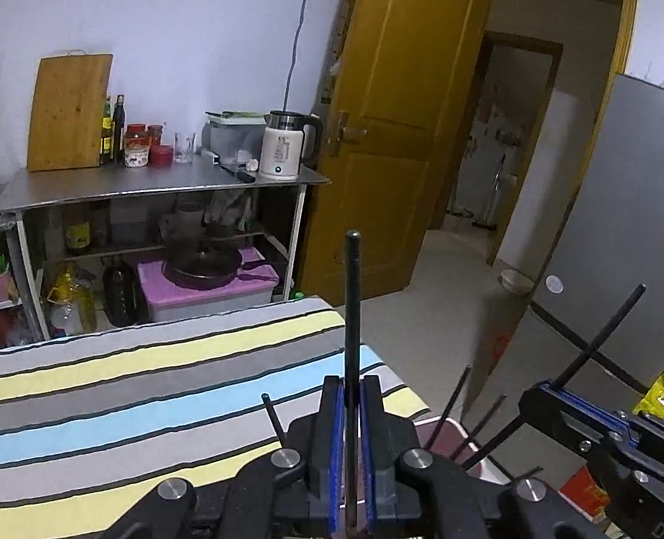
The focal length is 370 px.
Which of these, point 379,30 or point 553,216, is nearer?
point 379,30

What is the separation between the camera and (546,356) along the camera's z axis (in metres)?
0.97

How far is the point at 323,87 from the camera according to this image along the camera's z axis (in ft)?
5.31

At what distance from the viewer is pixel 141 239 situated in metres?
1.32

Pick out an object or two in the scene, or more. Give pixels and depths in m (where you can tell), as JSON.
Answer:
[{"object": "white kettle", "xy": [287, 150], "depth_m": 1.188}, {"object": "wooden cutting board", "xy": [70, 114], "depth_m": 0.992}, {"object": "grey fridge", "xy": [644, 233], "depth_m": 0.682}, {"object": "black chopstick", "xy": [354, 304]}, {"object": "open yellow door", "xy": [400, 114], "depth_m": 1.511}]

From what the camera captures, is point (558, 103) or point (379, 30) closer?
point (379, 30)

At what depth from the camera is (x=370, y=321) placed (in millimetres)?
1828

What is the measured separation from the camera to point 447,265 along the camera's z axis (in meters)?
2.67

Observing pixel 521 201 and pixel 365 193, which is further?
pixel 521 201

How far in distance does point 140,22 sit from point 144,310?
3.855 feet

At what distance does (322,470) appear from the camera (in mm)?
72

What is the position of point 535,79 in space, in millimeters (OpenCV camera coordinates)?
(1766, -1724, 2550)

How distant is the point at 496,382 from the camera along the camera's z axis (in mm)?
1143

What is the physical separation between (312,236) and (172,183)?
0.68m

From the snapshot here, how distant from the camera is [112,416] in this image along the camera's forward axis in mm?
352

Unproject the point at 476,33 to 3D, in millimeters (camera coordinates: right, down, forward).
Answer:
(718, -1234, 1484)

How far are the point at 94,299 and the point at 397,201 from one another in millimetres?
1490

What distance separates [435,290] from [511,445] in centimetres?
127.7
